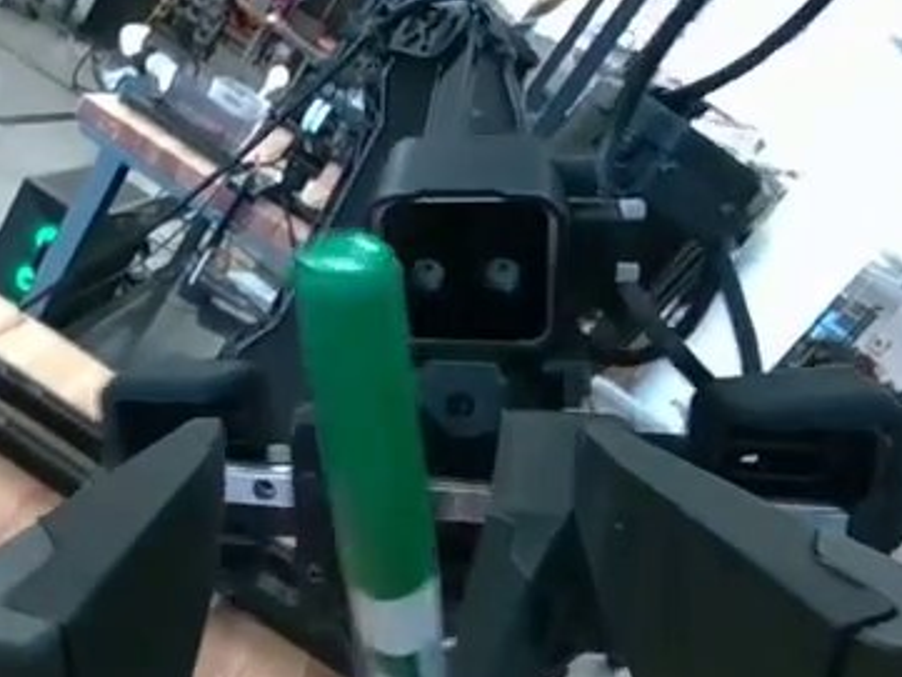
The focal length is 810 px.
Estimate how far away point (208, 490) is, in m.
0.093
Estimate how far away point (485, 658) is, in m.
0.144
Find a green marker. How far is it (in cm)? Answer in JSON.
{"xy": [348, 268], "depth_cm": 9.7}
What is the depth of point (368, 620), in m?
0.121
